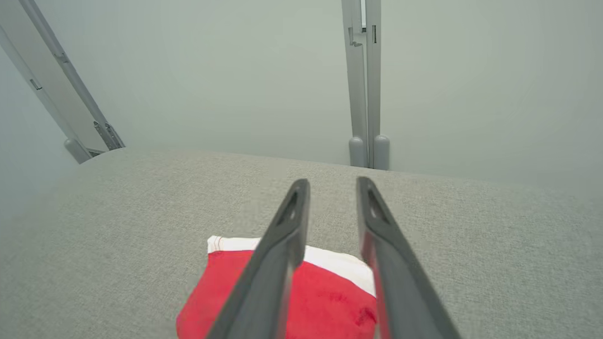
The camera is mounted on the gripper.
Operator: Tell me the distance from the viewpoint to the garment located at x=333, y=310.
a: 15.3 inches
b: 8.1 inches
Robot: b
Operator: In the actual world, the vertical metal post located at x=358, y=75 is how far from the garment located at x=333, y=310?
a: 4.4 inches
b: 9.6 inches
c: 21.0 inches
Robot: c
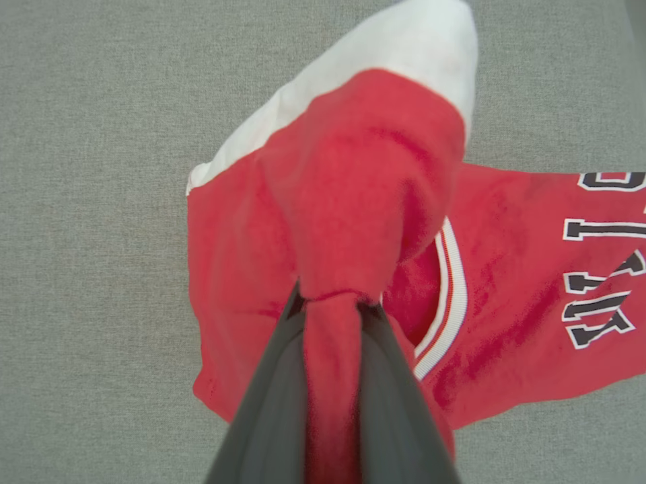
Operator: Tell me the distance from the viewpoint to the red knit jersey garment located at x=527, y=281.
a: 54.8 inches
b: 7.6 inches
c: 14.7 inches
d: 28.3 inches
Robot: b
Operator: In the actual world, the spot at pixel x=528, y=195 is how far from the red knit jersey garment located at x=527, y=281?
a: 1.3 inches
b: 3.2 inches
c: 2.0 inches
d: 0.8 inches
Robot: c
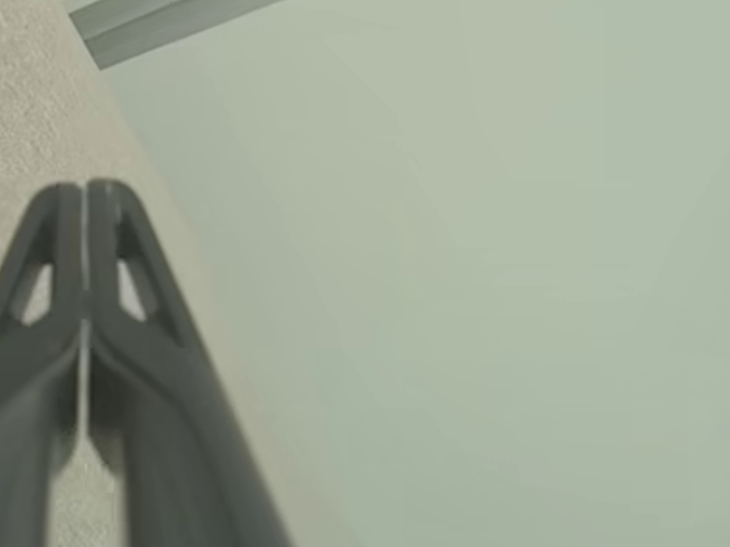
Operator: Tell me the distance from the viewpoint to the spot at pixel x=505, y=340.
a: 24.0 inches
b: 42.4 inches
Robot: b
Operator: In the actual world, the spot at pixel x=309, y=101 is how far from the spot at pixel x=8, y=87?
a: 37.4 inches
b: 22.0 inches
Robot: b
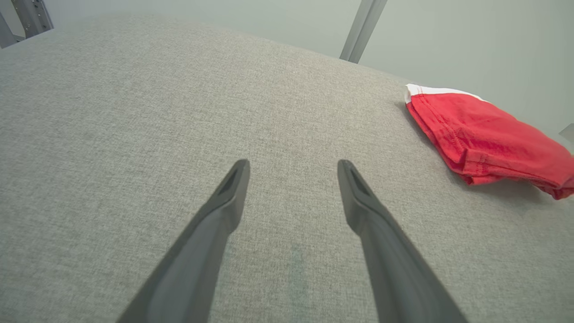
Operator: Tell me the distance from the viewpoint to the spot at pixel x=474, y=29.
a: 79.9 inches
b: 25.4 inches
c: 45.1 inches
d: 141.7 inches
Robot: b
Operator: In the actual world, the spot at pixel x=297, y=95 is how far from the spot at pixel x=403, y=191?
a: 1.6 inches
b: 6.0 inches
c: 3.1 inches
Robot: b
